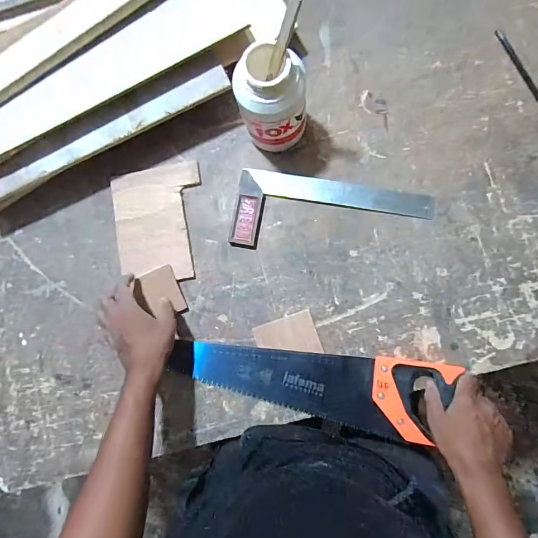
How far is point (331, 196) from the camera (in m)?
0.589
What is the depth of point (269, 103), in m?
0.504
